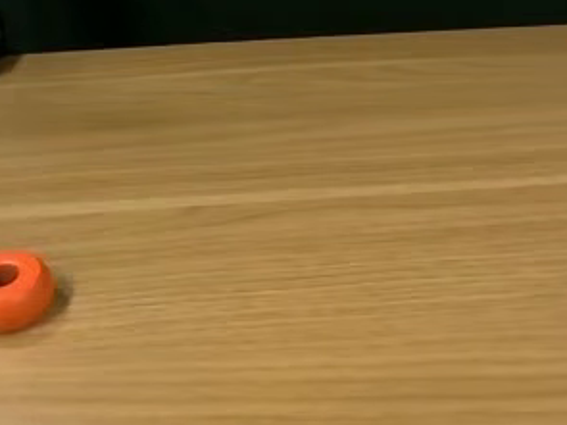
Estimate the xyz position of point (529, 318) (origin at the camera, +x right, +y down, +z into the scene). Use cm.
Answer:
(10.9, 4.7, 32.8)

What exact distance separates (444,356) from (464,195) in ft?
0.42

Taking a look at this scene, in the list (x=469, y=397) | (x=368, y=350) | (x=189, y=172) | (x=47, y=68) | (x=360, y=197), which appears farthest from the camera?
(x=47, y=68)

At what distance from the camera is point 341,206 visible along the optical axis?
407 mm

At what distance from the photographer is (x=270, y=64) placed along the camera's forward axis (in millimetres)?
569

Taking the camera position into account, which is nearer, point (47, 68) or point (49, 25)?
point (47, 68)

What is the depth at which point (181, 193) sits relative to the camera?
424 millimetres

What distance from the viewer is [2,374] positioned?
1.022ft

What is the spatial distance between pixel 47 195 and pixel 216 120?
0.12m

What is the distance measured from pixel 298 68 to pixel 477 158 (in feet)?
0.57

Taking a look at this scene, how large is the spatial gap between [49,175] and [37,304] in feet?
0.44

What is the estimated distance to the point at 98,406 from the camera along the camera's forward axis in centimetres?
29.5

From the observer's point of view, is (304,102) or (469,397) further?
(304,102)

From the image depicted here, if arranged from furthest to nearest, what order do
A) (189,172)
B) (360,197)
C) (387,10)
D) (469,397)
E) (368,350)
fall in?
(387,10) → (189,172) → (360,197) → (368,350) → (469,397)

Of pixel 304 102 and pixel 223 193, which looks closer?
pixel 223 193

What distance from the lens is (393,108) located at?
0.50 m

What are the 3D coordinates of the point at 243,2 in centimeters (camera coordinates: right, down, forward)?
(-3.7, -19.3, 70.4)

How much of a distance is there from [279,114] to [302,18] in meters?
0.24

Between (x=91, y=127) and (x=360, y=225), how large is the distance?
207mm

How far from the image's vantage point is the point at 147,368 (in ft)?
1.02

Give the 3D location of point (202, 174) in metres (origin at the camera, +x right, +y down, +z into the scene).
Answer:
(-0.047, -0.022, 0.442)

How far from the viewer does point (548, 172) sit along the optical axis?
42.8cm

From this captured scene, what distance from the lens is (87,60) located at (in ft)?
1.94
